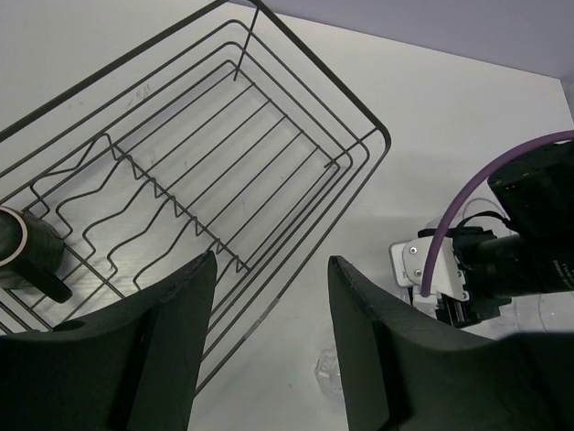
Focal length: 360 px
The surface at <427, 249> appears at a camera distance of 30.9 cm.
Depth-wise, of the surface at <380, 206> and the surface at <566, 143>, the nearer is the surface at <566, 143>.
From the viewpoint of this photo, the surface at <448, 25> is 61.2 cm away.
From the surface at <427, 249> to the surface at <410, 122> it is 34.9 cm.
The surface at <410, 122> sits 59.4 cm from the camera.
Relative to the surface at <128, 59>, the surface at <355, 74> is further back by 24.1 cm.
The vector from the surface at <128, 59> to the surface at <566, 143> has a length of 37.3 cm.
